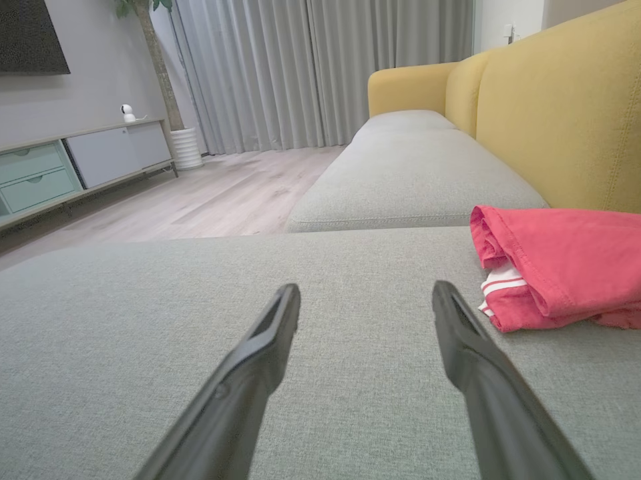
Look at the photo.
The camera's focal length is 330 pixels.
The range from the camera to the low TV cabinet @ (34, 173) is 2001 mm.
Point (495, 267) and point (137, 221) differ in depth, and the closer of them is point (495, 267).
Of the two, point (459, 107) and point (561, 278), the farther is point (459, 107).
